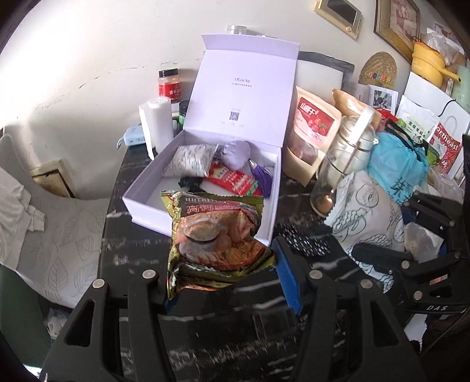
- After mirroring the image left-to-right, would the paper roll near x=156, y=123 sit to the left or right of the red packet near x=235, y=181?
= right
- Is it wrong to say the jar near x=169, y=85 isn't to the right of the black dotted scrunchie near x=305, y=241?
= no
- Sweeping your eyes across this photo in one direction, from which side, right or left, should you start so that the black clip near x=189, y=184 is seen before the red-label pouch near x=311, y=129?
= left
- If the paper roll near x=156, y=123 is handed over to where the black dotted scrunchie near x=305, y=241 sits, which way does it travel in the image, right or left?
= right
